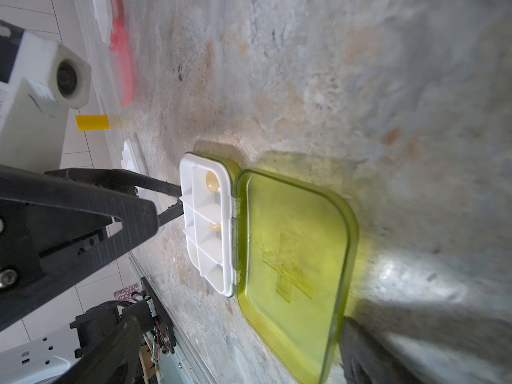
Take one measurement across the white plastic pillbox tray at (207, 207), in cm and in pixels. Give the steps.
Actual size ≈ 9.4 cm
Opposite edges: (204, 158), (208, 280)
Size in the image = √((208 − 204)² + (280 − 158)²) = 122 px
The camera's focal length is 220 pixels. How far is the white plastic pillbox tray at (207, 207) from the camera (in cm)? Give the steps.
Distance = focal length × actual size / size in the image = 220 × 9.4 / 122 = 17.0 cm
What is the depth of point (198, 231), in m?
0.17
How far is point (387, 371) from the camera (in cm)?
6.5
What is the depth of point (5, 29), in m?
0.13
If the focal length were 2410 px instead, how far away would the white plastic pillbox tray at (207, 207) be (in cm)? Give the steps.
Distance = focal length × actual size / size in the image = 2410 × 9.4 / 122 = 185.7 cm
